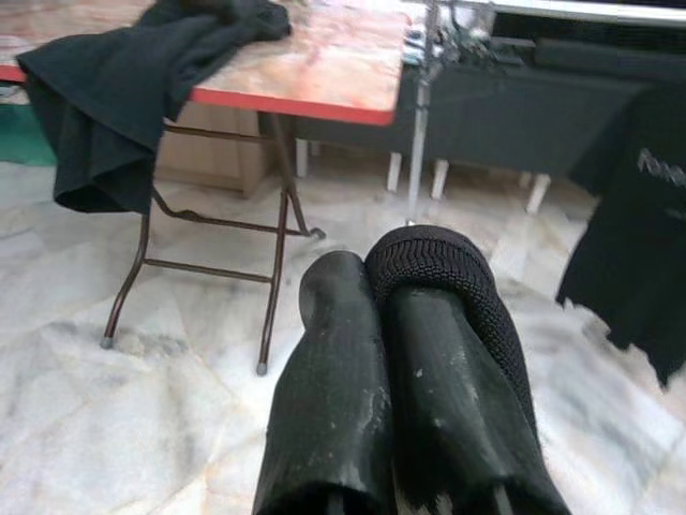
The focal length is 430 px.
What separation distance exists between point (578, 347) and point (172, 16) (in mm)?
1233

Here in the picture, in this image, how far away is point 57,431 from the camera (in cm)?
88.8

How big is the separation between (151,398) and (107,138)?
64.9 cm

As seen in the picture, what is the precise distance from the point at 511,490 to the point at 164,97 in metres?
0.568

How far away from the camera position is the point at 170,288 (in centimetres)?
125.8

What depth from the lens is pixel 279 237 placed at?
1.090 m

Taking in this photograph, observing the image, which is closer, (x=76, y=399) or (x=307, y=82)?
(x=307, y=82)

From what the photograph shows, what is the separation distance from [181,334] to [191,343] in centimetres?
4.6

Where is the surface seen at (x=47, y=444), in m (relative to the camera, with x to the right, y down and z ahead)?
(-0.601, 0.376, 0.868)

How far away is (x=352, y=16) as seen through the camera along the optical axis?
101.2 cm

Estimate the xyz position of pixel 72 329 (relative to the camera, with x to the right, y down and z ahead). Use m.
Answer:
(-0.703, 0.181, 1.107)

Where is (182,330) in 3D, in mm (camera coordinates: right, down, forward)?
(-421, 187, 1126)

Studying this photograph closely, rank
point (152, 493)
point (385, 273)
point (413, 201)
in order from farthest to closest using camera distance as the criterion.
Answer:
point (413, 201)
point (152, 493)
point (385, 273)

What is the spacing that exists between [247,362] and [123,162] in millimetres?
650

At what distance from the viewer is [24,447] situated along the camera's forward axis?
86.0cm

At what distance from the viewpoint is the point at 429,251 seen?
85mm

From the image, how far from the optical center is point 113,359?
40.75 inches

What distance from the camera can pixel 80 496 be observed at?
0.797 m

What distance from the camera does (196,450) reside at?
878 millimetres

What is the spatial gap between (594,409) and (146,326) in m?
1.143

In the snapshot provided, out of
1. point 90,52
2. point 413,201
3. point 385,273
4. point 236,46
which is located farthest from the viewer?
point 413,201

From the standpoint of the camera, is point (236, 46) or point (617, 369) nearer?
point (236, 46)
